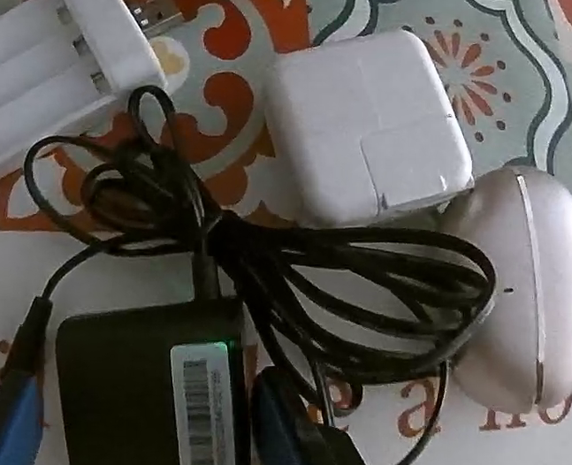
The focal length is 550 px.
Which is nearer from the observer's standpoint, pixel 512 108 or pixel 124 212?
pixel 124 212

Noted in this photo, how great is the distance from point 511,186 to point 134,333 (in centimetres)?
9.8

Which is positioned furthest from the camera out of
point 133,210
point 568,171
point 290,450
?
point 568,171

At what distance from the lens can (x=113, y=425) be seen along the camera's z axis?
0.349 feet

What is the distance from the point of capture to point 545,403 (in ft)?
0.413

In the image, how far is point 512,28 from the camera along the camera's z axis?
0.168 metres

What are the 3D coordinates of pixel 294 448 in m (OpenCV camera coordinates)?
(0.003, 0.037, 0.089)

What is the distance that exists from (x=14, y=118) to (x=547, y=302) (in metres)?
0.149

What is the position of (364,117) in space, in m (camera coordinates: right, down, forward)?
(0.019, -0.026, 0.125)

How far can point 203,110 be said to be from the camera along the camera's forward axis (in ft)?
0.495

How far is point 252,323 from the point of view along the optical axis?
12.5 centimetres

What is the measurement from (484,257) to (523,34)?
100 millimetres

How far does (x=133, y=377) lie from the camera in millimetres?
107

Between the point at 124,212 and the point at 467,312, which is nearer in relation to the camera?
the point at 467,312

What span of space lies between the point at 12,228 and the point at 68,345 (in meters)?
0.051

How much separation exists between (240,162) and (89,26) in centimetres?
5.6

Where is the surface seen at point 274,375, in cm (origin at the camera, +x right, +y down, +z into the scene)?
(-0.2, 3.0, 11.1)

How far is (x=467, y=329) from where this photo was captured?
4.03 inches

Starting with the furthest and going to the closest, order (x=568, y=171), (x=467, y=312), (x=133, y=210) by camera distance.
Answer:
(x=568, y=171) > (x=133, y=210) > (x=467, y=312)

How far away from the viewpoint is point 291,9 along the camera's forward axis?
160 mm

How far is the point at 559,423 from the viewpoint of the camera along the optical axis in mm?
147

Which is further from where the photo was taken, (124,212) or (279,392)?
(124,212)

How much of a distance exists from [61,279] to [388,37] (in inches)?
4.23
